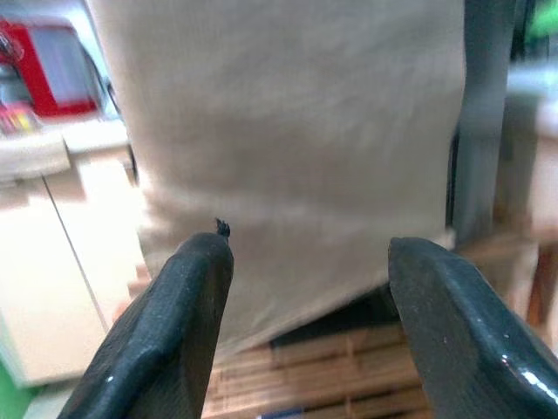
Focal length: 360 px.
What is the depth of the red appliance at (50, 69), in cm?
100.0
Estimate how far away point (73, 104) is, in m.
1.05
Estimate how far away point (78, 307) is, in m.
0.97
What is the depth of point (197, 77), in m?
0.32
